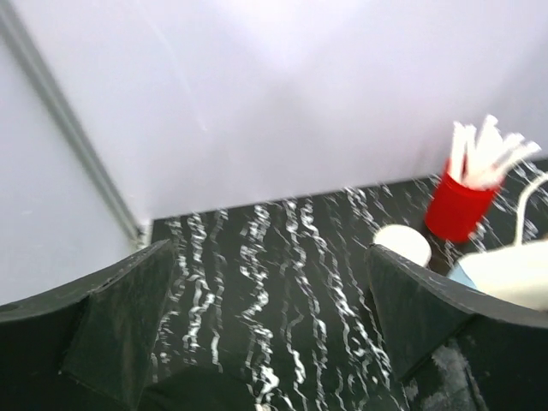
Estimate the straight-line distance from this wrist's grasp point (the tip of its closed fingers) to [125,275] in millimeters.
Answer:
65

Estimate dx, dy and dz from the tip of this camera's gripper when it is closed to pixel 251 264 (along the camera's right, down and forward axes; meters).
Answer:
(-0.050, 0.100, 0.569)

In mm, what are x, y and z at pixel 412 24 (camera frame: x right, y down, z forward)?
(240, -323, 578)

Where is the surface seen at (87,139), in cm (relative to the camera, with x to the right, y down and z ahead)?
(-35.9, -13.2, 63.4)

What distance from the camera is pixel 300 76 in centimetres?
61.6

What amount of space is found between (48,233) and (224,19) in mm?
432

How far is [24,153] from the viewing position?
47.9cm

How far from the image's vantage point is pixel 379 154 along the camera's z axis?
0.79m

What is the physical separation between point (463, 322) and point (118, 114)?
0.66 metres

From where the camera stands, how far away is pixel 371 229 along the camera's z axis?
75.9 cm

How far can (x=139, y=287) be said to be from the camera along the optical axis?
4.40 inches

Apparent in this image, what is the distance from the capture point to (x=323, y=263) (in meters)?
0.71

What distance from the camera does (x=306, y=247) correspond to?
0.74 m

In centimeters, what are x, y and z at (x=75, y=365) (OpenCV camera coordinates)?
(-4.6, 3.6, 7.6)

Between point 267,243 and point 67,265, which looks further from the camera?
point 267,243

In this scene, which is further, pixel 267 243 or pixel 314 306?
pixel 267 243

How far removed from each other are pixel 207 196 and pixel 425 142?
1.739ft

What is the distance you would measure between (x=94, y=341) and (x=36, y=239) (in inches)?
19.49

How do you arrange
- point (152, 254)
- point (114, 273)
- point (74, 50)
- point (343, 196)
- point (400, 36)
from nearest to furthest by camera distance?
point (114, 273) → point (152, 254) → point (74, 50) → point (400, 36) → point (343, 196)

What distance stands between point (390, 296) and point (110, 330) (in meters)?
0.09

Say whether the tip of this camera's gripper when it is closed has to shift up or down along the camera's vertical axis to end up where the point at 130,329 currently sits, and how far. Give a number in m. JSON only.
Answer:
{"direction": "down", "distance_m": 0.019}

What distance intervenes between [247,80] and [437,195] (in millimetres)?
449

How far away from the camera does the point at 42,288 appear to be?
476mm

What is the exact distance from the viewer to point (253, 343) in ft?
1.97

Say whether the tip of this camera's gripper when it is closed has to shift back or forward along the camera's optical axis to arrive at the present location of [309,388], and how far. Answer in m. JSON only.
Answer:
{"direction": "forward", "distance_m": 0.394}

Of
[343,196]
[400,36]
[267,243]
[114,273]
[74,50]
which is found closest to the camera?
[114,273]

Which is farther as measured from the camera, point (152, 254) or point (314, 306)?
point (314, 306)
